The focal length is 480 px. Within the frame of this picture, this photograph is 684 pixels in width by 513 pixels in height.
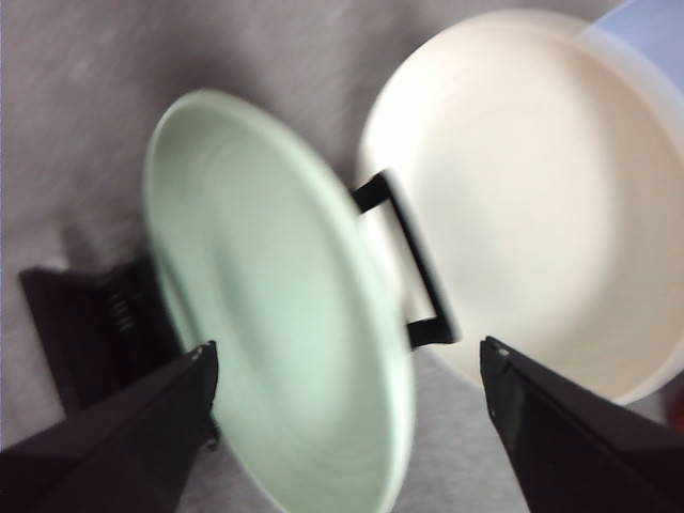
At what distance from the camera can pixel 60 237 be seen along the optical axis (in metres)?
0.31

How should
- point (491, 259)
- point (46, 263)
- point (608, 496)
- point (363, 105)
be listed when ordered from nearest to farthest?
1. point (608, 496)
2. point (491, 259)
3. point (46, 263)
4. point (363, 105)

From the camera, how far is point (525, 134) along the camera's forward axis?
0.24 meters

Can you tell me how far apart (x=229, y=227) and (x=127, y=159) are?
0.13 metres

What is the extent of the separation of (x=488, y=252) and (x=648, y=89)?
11.5cm

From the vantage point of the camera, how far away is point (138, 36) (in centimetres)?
33.9

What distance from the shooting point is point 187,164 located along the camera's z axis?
23.1cm

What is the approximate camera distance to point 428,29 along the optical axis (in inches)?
15.06

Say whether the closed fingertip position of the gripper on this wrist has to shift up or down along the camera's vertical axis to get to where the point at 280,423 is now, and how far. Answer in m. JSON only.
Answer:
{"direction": "down", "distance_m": 0.060}

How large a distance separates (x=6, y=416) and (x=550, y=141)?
34.0 centimetres

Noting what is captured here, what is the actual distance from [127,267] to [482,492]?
0.896 feet

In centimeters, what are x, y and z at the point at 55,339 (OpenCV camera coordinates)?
(-14.0, 3.9, 23.1)

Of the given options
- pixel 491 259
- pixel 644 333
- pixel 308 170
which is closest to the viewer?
pixel 308 170

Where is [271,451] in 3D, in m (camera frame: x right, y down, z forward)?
(-0.041, 0.103, 0.258)

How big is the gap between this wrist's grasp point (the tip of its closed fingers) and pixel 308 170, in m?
0.06

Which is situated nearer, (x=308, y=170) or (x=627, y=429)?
(x=627, y=429)

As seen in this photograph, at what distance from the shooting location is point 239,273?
9.68 inches

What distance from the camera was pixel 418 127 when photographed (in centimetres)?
28.1

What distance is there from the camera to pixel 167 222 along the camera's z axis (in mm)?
261

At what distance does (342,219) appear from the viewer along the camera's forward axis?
0.503 ft

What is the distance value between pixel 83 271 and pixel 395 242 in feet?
0.66

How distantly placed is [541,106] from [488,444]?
0.23m

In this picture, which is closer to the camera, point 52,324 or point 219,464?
point 52,324

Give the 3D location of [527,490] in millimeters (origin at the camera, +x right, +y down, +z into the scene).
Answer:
(39, 52, 109)

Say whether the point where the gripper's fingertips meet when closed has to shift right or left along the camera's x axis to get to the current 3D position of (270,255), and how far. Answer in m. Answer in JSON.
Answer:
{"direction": "left", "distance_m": 0.036}

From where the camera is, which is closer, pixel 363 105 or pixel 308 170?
pixel 308 170

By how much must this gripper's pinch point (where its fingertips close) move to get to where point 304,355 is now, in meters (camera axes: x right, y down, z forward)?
(-0.021, 0.018, 0.090)
